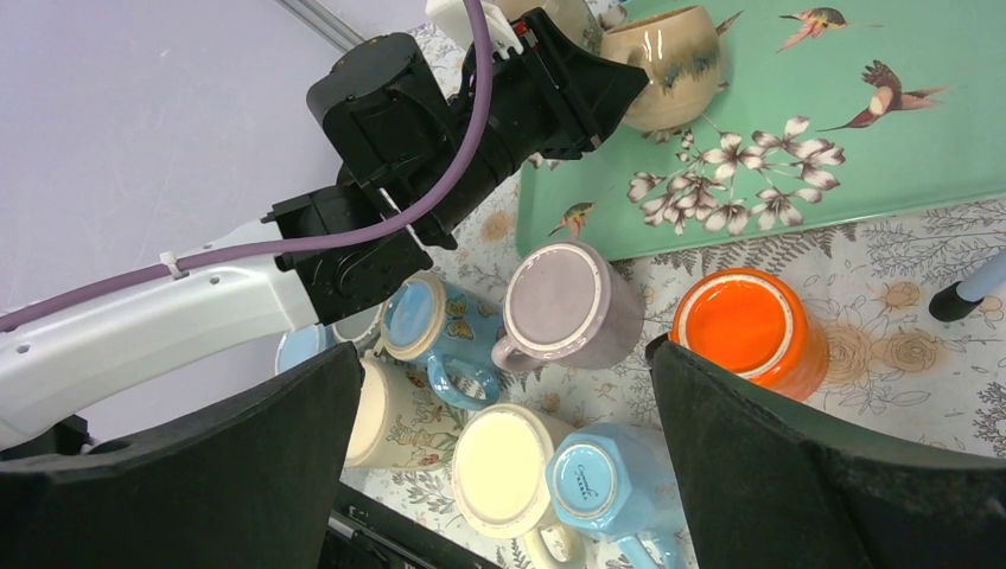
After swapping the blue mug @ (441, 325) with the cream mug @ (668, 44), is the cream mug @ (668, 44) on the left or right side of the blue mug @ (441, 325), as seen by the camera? left
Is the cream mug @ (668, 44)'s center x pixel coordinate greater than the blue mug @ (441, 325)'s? yes
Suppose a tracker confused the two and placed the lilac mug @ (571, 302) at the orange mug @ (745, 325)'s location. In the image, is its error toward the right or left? right
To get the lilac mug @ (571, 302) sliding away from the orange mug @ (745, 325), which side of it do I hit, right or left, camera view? right
